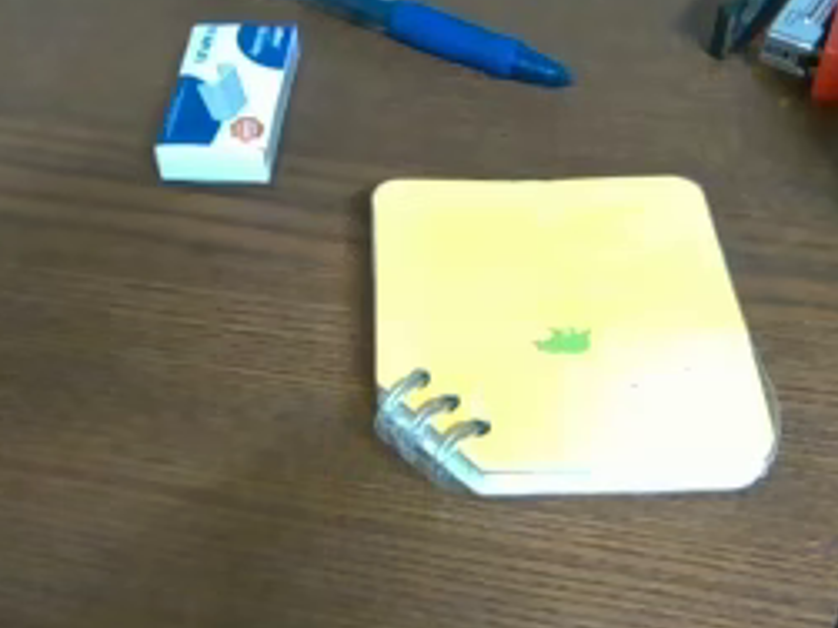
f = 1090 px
Query: Am I right that the yellow notepad is wider than 4 inches?
Result: Nope.
Query: is the small white-blue eraser box thinner than 2 inches across
Result: Yep.
Query: How far off is the yellow notepad @ (559, 305) from the small white-blue eraser box @ (225, 121)? Roughly is fine. Reply in plain English.
Result: I get 4 inches.
Query: Which of these two is further from the camera: the yellow notepad, the blue pen @ (408, 21)? Reply in plain English.
Result: Looks like the blue pen.
